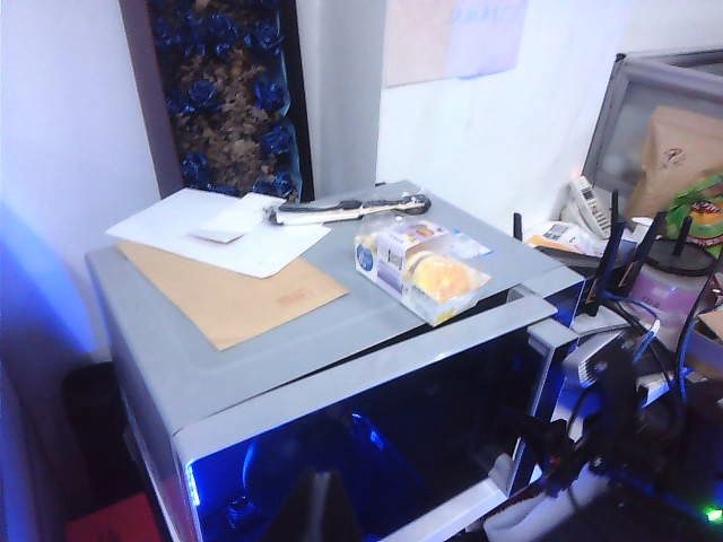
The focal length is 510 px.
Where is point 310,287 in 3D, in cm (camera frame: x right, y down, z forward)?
(-6.2, 1.5, 51.6)

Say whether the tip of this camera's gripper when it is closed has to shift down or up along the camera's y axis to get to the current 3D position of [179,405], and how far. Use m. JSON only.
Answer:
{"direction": "down", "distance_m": 0.061}

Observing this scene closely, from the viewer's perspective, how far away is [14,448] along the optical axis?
0.627m

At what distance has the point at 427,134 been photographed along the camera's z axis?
88.3 cm

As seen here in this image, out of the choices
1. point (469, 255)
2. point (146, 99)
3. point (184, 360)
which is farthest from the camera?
point (146, 99)

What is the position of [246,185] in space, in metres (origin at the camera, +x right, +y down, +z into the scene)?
(-0.190, -0.132, 0.785)

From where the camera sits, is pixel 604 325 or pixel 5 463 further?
pixel 604 325

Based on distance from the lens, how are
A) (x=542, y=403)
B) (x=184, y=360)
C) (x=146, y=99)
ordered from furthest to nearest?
(x=146, y=99)
(x=542, y=403)
(x=184, y=360)

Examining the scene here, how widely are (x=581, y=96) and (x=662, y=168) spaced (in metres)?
0.239

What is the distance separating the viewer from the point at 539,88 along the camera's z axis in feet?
3.236

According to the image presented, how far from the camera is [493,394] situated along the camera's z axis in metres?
0.542

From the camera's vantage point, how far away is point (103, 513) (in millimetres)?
731

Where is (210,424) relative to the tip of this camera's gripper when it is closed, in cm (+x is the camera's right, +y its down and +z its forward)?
(-10.5, 7.0, 27.2)

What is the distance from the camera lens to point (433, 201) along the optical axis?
716 millimetres

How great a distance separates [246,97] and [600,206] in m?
0.827

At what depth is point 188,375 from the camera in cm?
40.5

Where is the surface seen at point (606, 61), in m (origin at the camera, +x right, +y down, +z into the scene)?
(0.484, -0.435, 1.064)

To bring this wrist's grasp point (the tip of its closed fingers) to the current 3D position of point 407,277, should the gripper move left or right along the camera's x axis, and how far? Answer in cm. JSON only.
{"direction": "right", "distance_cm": 4.3}

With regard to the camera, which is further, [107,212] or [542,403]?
[107,212]

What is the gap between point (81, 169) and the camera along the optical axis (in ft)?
2.560

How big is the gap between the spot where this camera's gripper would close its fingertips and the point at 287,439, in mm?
312

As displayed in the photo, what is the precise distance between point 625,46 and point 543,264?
940mm

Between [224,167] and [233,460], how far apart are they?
0.512 metres

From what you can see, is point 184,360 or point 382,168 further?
point 382,168

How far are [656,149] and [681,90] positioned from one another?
0.164 metres

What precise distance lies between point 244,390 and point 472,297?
0.731ft

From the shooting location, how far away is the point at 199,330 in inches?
17.73
